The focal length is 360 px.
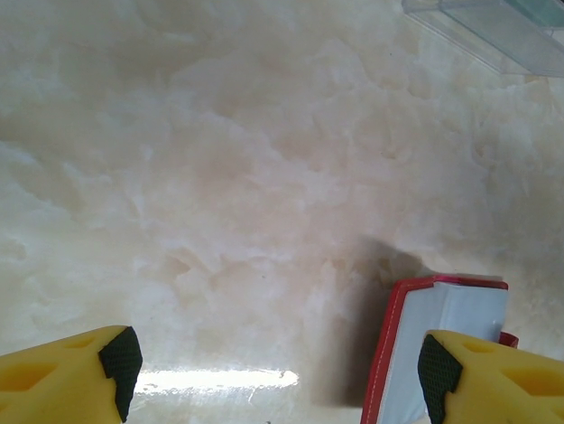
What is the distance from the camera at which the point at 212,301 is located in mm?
183

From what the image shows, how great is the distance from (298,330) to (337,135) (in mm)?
116

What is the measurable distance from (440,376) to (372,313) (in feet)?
0.502

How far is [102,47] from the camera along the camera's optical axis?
15.0cm

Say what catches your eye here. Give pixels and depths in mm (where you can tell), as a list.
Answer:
- wallet (410, 348): 222 mm
- card holder (498, 32)

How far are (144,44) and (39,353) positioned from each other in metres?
0.135

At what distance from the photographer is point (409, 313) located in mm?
216

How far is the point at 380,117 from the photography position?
0.721 feet

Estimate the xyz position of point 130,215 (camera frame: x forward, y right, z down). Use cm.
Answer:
(16.1, -7.0, 0.2)

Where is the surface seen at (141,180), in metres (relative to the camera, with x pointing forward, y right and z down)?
(0.162, -0.065, -0.015)

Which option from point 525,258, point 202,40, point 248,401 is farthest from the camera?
point 525,258

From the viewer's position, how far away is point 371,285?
0.229 m

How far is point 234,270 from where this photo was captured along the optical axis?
0.612ft

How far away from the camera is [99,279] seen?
0.158 metres

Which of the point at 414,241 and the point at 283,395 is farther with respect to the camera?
the point at 414,241

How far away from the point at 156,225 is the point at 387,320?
0.454 ft

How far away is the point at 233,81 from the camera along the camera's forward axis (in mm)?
177

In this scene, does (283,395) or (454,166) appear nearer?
(283,395)
